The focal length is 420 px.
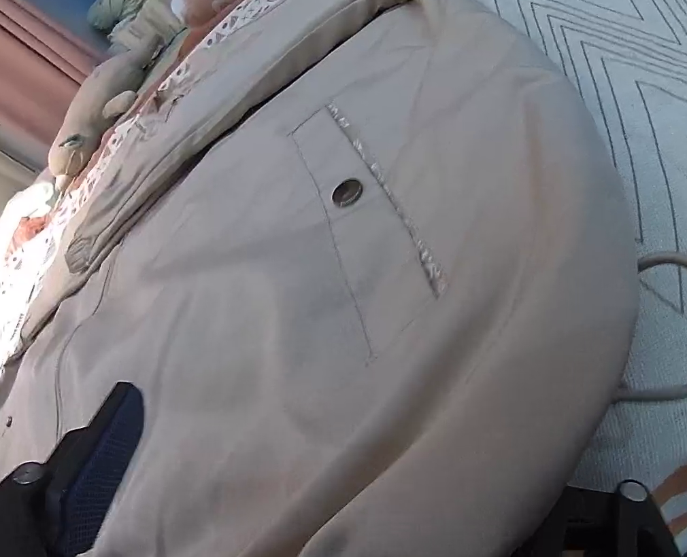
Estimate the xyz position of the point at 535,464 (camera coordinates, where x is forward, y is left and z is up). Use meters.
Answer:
(0.064, -0.034, -0.031)

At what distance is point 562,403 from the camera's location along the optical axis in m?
0.068

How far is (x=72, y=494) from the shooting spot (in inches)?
2.32

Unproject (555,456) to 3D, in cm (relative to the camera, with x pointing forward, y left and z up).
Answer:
(6.3, -3.8, -3.0)

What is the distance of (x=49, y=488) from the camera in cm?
5.7

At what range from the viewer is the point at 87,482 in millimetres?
64

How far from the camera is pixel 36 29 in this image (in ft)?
3.872

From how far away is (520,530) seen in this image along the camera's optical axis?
0.193 ft

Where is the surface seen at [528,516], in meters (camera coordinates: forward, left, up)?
(0.060, -0.033, -0.039)

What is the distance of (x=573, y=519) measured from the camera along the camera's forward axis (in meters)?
0.060

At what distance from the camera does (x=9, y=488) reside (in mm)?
54

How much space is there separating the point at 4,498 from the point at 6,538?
10mm

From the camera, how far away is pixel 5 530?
45 mm
